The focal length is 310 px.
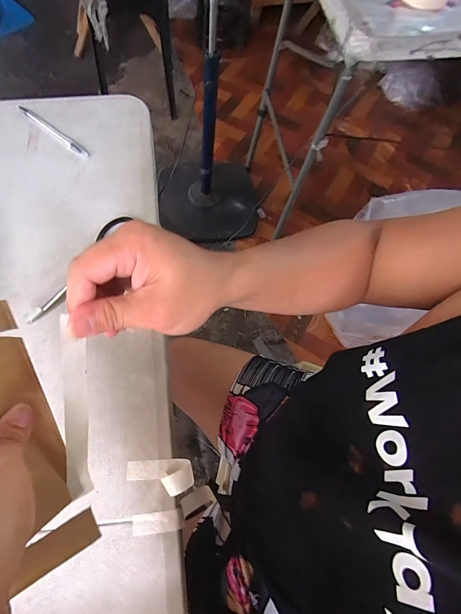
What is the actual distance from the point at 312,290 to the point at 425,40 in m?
0.68

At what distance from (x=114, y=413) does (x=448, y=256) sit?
1.092 ft

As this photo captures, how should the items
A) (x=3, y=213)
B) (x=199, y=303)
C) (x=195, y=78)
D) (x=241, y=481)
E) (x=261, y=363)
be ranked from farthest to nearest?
(x=195, y=78) → (x=261, y=363) → (x=241, y=481) → (x=3, y=213) → (x=199, y=303)

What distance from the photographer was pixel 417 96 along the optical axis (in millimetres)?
1945

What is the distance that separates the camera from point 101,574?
0.24 meters

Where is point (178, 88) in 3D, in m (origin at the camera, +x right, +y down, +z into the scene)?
(-0.320, -1.170, 1.816)

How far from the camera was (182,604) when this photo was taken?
0.24 m

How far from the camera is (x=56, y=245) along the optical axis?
0.39m

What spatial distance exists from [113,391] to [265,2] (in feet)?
8.58

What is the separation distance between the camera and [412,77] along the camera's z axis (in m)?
1.87

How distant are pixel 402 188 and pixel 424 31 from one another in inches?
47.93

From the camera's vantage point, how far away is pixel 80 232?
0.40 m

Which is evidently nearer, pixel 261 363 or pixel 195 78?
pixel 261 363

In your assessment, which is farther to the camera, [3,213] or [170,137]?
[170,137]

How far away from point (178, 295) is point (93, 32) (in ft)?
5.47

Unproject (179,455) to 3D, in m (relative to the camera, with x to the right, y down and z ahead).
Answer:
(-0.177, 0.491, 0.933)

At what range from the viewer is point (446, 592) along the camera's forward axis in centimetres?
15.8

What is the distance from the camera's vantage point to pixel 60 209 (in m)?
0.41

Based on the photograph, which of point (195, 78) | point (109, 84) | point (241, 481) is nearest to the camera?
point (241, 481)

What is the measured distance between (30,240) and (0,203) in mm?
77

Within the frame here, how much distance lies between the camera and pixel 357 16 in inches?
27.99

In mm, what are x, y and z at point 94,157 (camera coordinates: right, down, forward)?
(-206, -213, 454)

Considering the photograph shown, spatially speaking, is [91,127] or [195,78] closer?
[91,127]
